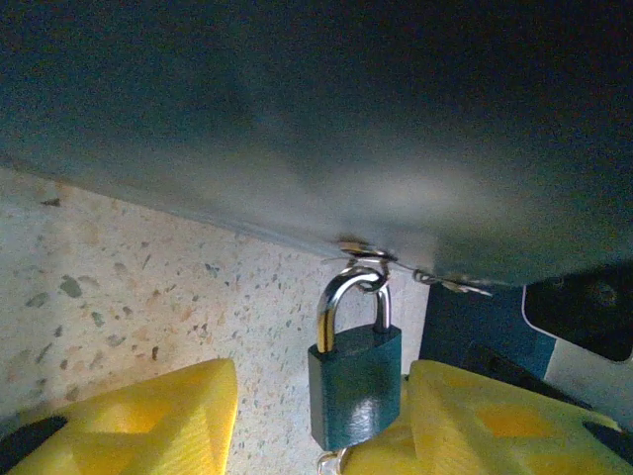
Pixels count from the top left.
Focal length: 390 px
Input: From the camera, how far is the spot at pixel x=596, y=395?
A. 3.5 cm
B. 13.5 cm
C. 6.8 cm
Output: B
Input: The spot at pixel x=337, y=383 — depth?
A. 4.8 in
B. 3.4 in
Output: B
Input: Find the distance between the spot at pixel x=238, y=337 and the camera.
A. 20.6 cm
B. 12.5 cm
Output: B
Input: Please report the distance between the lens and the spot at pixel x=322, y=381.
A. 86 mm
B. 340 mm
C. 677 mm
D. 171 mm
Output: A
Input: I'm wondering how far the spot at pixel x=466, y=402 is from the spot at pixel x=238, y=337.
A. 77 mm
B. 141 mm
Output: A
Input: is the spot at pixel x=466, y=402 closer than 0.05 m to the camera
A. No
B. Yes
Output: A
